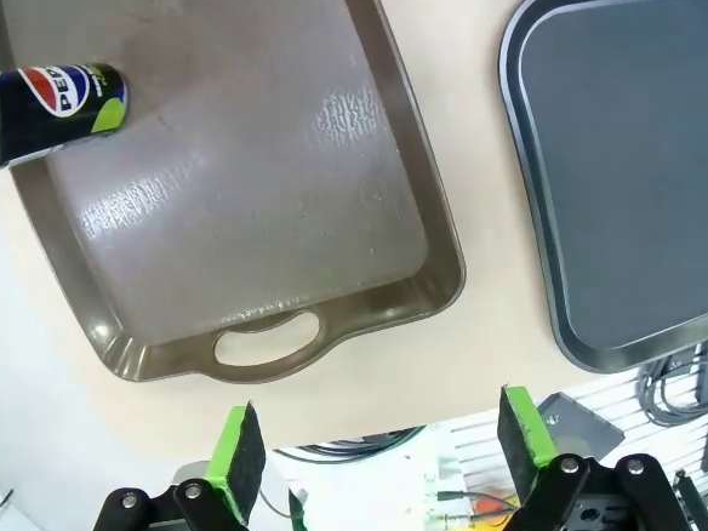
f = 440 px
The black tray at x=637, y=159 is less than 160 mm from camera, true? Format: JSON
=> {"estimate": false}
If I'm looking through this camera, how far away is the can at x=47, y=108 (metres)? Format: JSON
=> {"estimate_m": 0.176}
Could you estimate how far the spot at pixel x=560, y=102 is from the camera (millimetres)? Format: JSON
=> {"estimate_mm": 224}
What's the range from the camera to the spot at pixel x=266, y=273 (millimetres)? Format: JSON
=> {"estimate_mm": 287}
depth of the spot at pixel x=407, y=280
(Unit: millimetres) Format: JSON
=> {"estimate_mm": 275}
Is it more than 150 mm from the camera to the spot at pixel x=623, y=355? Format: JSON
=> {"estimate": true}
